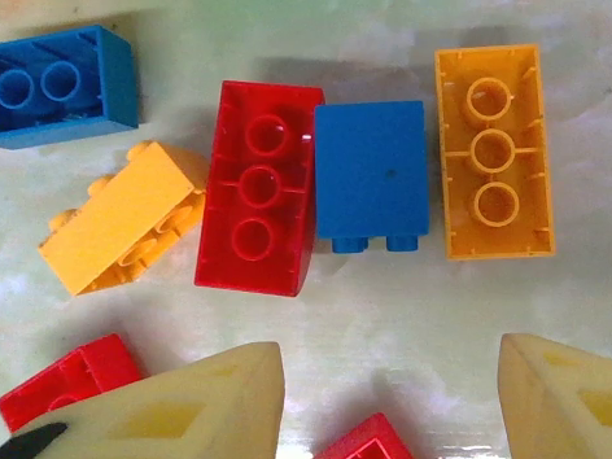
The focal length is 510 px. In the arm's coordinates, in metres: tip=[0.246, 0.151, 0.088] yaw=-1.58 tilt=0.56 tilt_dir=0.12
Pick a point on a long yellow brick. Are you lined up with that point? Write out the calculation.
Long yellow brick: at (494, 151)
Where the gripper would land: (408, 300)
Offset right in the image ≈ 0.029 m
Offset up in the image ≈ 0.047 m
Image right, in the arm's axes = (cos(yaw), sin(yaw)) = (cos(-1.58), sin(-1.58)) = (-0.009, -1.000)
Image up, in the arm's axes = (-sin(yaw), cos(yaw)) = (1.000, -0.009)
Move = offset right × image right + offset up × image up = 0.029 × (-0.009, -1.000) + 0.047 × (1.000, -0.009) = (0.047, -0.029) m
Goal = tip + move = (0.246, 0.151) + (0.047, -0.029) = (0.293, 0.122) m
Length of the move = √(0.047² + (-0.029)²) = 0.055 m
Lined up (within 0.02 m)? 0.055 ≥ 0.02, so no
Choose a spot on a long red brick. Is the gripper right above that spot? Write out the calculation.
Long red brick: at (262, 187)
Where the gripper would land: (408, 300)
Offset right in the image ≈ -0.044 m
Offset up in the image ≈ 0.038 m
Image right, in the arm's axes = (cos(yaw), sin(yaw)) = (cos(-1.58), sin(-1.58)) = (-0.009, -1.000)
Image up, in the arm's axes = (-sin(yaw), cos(yaw)) = (1.000, -0.009)
Move = offset right × image right + offset up × image up = -0.044 × (-0.009, -1.000) + 0.038 × (1.000, -0.009) = (0.038, 0.044) m
Goal = tip + move = (0.246, 0.151) + (0.038, 0.044) = (0.284, 0.195) m
Length of the move = √(0.038² + 0.044²) = 0.058 m
Lined up (within 0.02 m)? 0.058 ≥ 0.02, so no
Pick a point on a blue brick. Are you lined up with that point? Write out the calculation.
Blue brick: at (371, 175)
Where the gripper would land: (408, 300)
Offset right in the image ≈ -0.008 m
Offset up in the image ≈ 0.039 m
Image right, in the arm's axes = (cos(yaw), sin(yaw)) = (cos(-1.58), sin(-1.58)) = (-0.009, -1.000)
Image up, in the arm's axes = (-sin(yaw), cos(yaw)) = (1.000, -0.009)
Move = offset right × image right + offset up × image up = -0.008 × (-0.009, -1.000) + 0.039 × (1.000, -0.009) = (0.039, 0.008) m
Goal = tip + move = (0.246, 0.151) + (0.039, 0.008) = (0.285, 0.159) m
Length of the move = √(0.039² + 0.008²) = 0.040 m
Lined up (within 0.02 m)? 0.040 ≥ 0.02, so no
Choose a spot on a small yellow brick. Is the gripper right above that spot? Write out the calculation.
Small yellow brick: at (125, 217)
Where the gripper would land: (408, 300)
Offset right in the image ≈ -0.081 m
Offset up in the image ≈ 0.029 m
Image right, in the arm's axes = (cos(yaw), sin(yaw)) = (cos(-1.58), sin(-1.58)) = (-0.009, -1.000)
Image up, in the arm's axes = (-sin(yaw), cos(yaw)) = (1.000, -0.009)
Move = offset right × image right + offset up × image up = -0.081 × (-0.009, -1.000) + 0.029 × (1.000, -0.009) = (0.030, 0.081) m
Goal = tip + move = (0.246, 0.151) + (0.030, 0.081) = (0.276, 0.232) m
Length of the move = √(0.030² + 0.081²) = 0.086 m
Lined up (within 0.02 m)? 0.086 ≥ 0.02, so no
